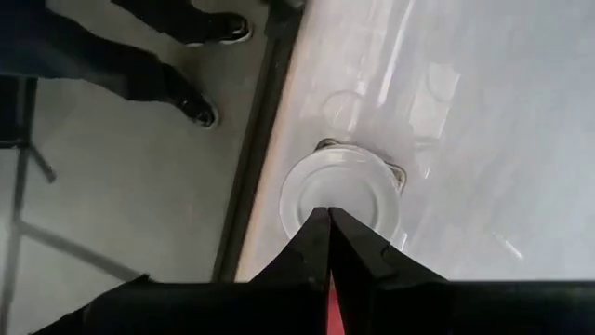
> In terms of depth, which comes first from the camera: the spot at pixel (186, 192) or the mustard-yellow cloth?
not found
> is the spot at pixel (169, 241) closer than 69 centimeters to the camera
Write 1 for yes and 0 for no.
0
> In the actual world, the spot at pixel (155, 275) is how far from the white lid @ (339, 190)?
137.3 centimeters
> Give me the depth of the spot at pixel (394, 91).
19.9 centimeters
